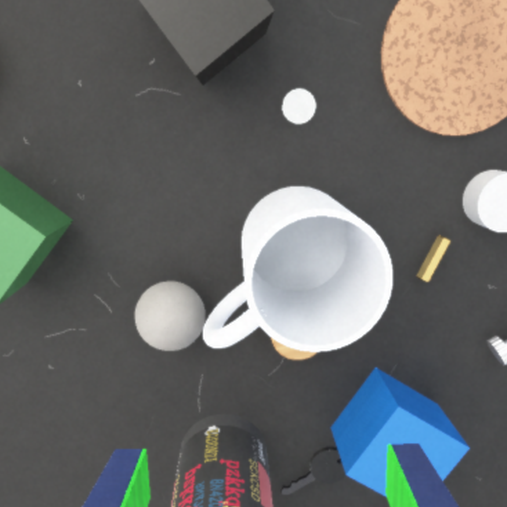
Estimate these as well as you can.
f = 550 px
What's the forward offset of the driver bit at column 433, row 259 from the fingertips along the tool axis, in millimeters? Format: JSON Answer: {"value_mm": 197}
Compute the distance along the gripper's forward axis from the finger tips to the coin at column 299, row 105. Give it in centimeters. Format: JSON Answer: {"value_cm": 19.6}
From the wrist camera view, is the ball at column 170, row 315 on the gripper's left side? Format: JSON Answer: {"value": true}
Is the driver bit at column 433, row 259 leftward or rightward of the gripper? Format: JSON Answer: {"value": "right"}
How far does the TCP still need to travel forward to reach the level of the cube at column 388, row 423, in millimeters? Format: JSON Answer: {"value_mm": 152}
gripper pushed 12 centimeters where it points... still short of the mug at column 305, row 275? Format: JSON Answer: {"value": true}
